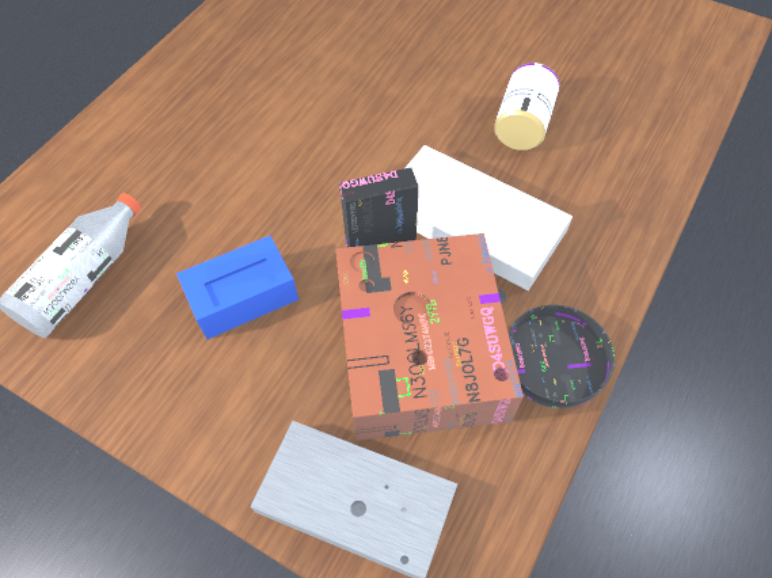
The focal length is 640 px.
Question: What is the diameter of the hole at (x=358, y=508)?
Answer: ~0.017 meters

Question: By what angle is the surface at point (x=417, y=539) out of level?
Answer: ~0 deg

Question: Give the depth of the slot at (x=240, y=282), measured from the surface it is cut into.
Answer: ~0.005 meters

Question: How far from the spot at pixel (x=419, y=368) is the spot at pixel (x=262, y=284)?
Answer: ~0.231 meters

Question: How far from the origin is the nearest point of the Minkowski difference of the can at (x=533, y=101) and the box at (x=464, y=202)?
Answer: ~0.082 meters

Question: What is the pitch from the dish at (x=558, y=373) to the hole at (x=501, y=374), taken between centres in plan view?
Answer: ~0.096 meters

